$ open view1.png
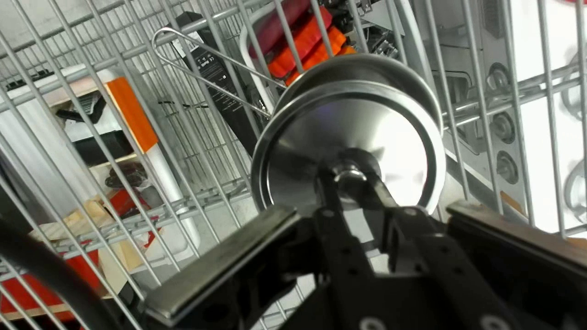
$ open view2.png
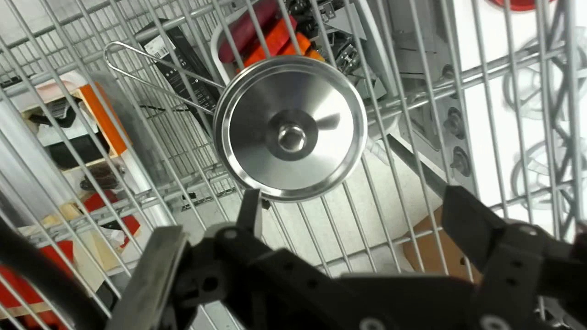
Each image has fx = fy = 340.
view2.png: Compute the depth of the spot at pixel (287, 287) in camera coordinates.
about 83 millimeters
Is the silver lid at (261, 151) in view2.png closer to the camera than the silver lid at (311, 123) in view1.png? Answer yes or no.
no
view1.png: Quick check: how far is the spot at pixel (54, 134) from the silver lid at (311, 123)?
about 663 millimeters
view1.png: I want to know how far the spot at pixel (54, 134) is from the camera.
about 650 millimeters
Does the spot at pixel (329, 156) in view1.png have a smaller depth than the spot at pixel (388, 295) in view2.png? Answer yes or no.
no
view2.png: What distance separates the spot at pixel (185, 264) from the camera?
about 106 millimeters
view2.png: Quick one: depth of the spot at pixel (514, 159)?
about 532 millimeters
